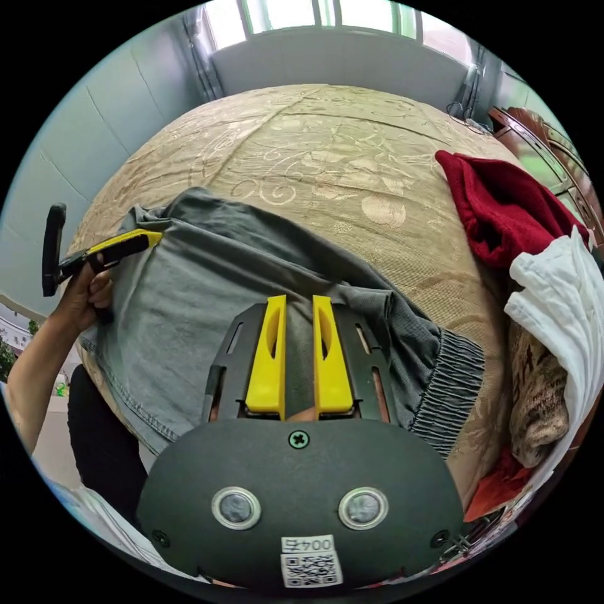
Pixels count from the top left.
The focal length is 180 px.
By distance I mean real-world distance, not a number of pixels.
* **the spot at pixel column 312, row 211 / the spot at pixel column 297, row 259 distance:** 9.7 centimeters.
* **sensor-to-spot at pixel column 312, row 211 distance:** 23.0 centimeters.
* **distant one of the spot at pixel column 423, row 381, the spot at pixel column 170, row 307:** The spot at pixel column 170, row 307.
* **farthest of the spot at pixel column 369, row 193 and the spot at pixel column 297, row 259:** The spot at pixel column 369, row 193.
* **camera depth of the spot at pixel column 321, row 204:** 23.2 centimeters.
* **lens-to-spot at pixel column 236, row 267 distance:** 18.9 centimeters.
* **the spot at pixel column 321, row 204–the spot at pixel column 170, row 307 distance:** 24.8 centimeters.
